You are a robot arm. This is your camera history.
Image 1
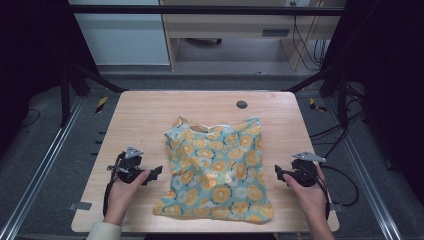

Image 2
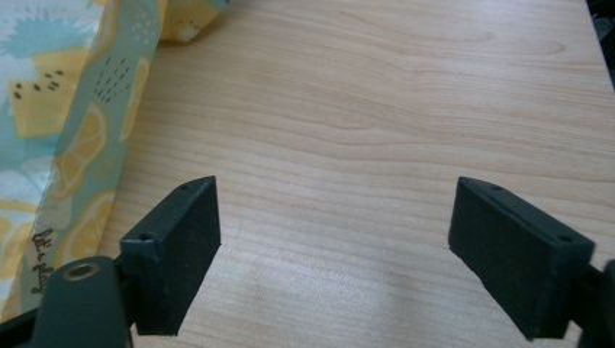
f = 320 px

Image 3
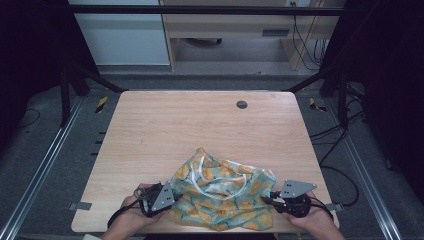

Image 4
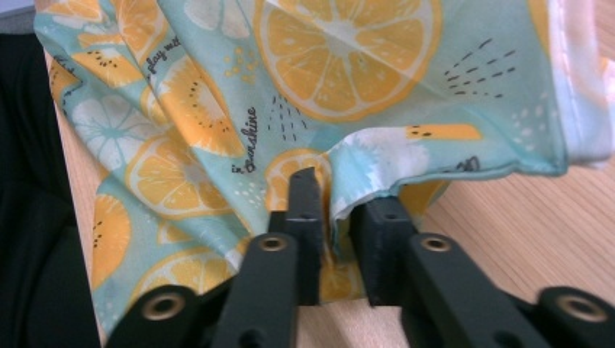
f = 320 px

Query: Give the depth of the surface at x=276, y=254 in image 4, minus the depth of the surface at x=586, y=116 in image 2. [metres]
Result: -0.099m
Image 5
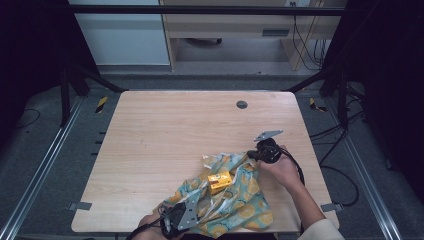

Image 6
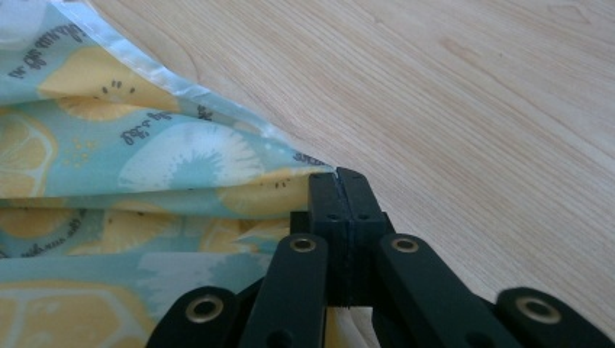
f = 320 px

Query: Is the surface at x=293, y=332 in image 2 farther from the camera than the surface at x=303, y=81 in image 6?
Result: no
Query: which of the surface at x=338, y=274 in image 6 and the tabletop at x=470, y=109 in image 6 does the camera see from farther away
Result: the tabletop at x=470, y=109 in image 6
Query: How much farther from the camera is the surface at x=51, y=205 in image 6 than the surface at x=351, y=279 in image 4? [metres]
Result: 0.024m
